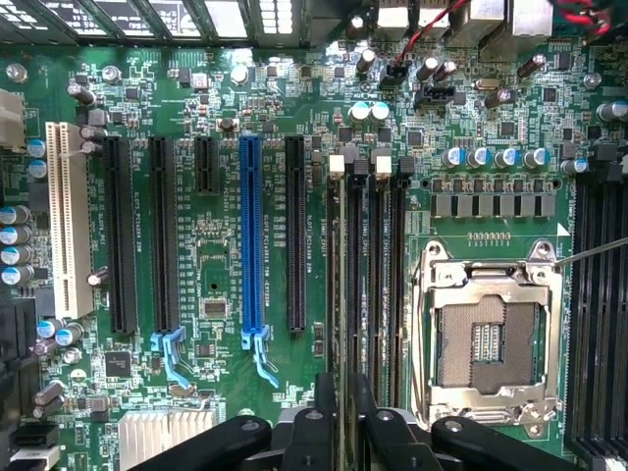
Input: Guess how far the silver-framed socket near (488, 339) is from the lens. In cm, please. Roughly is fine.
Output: approximately 19 centimetres
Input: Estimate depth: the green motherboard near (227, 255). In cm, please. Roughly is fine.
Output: approximately 19 centimetres
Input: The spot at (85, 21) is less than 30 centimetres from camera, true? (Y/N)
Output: Y
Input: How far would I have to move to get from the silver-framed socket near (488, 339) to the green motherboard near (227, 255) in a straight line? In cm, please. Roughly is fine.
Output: approximately 14 centimetres
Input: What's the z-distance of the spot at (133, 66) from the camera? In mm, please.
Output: approximately 178 millimetres
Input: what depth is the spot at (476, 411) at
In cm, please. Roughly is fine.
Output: approximately 19 centimetres
